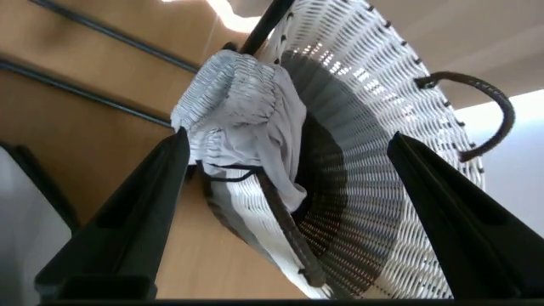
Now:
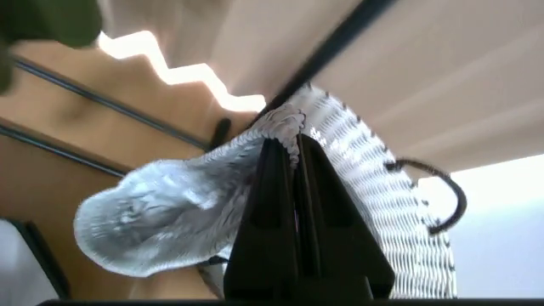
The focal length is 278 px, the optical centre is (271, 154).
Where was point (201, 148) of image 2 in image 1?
hidden
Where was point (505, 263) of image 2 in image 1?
[530, 194]
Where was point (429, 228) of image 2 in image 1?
[461, 153]
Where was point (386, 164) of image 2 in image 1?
[417, 79]
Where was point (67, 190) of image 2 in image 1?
[61, 123]
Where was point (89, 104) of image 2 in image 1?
[70, 24]
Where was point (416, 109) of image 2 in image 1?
[450, 23]
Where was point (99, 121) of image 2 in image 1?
[85, 45]
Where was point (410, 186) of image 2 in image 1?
[444, 105]
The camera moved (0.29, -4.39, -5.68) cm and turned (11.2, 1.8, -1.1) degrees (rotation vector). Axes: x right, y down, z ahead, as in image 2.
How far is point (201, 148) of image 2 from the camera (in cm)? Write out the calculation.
Match in image 1: hidden, so can't triangulate
Estimated depth: about 75.6 cm
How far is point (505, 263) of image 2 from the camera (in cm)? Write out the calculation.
Match in image 1: (530, 194)
Lens distortion: small
Corrected for the turn = (530, 194) rotated by (-11.2, -1.8, 1.1) degrees = (525, 255)
Parallax in x = 525 - 505 = 20 px
Pixels from centre = 525 - 271 = 254 px
Depth = (focal length * move right - pixels from centre * move ahead) / parallax = (278 * 0.29 - 254 * (-5.68)) / 20 = (80.62 - (-1442.72)) / 20 = 1523.34 / 20 = 76.2 cm
